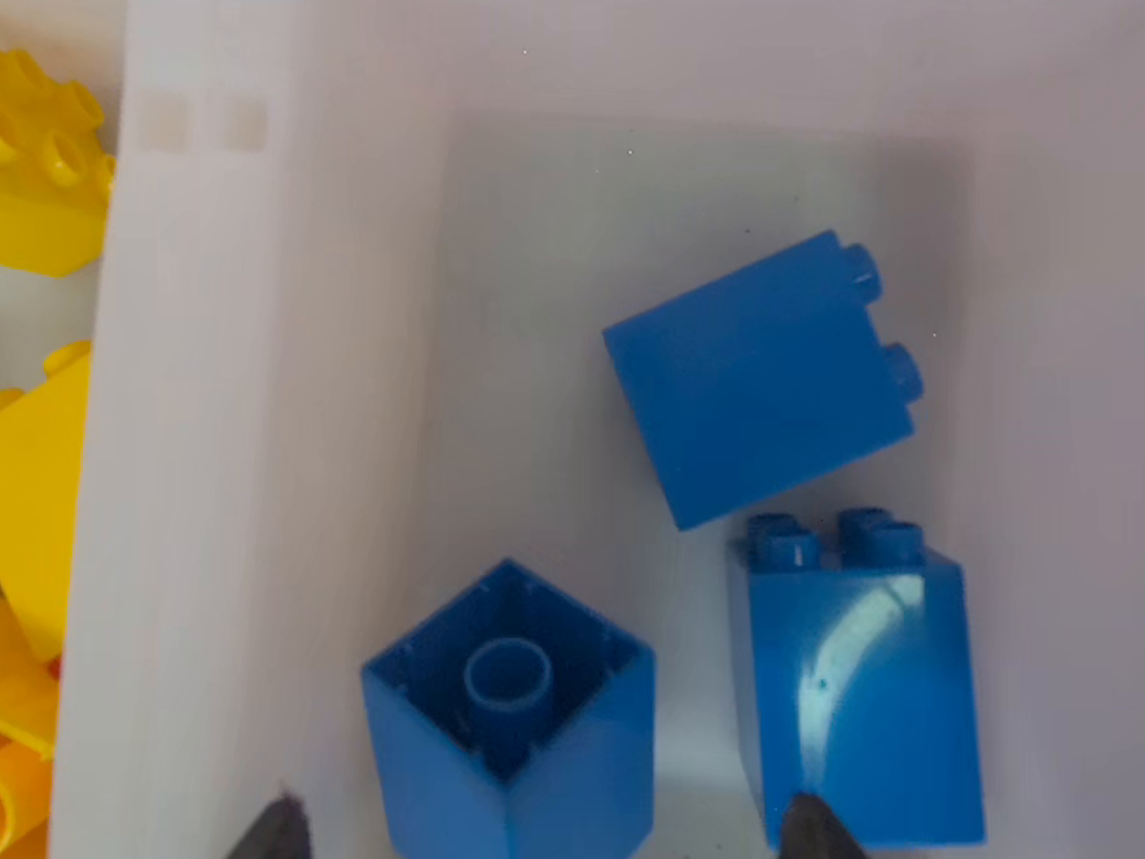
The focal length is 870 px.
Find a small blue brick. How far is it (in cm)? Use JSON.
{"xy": [768, 391], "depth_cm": 13.2}
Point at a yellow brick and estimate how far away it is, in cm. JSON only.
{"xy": [17, 456], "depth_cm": 14.6}
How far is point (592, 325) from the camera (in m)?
0.167
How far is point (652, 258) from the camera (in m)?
0.166
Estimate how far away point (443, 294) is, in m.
0.171
